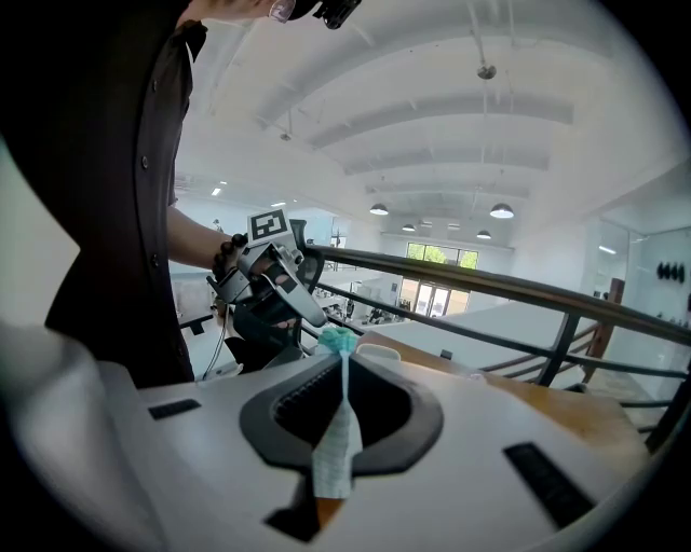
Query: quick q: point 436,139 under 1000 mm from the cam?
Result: no
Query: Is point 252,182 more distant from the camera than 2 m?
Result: yes
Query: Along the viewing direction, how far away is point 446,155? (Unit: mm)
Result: 3072 mm
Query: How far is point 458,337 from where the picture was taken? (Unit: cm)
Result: 173.7 cm
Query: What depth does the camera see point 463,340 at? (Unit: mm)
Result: 1689 mm
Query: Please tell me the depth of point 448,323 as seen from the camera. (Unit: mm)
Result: 572 mm
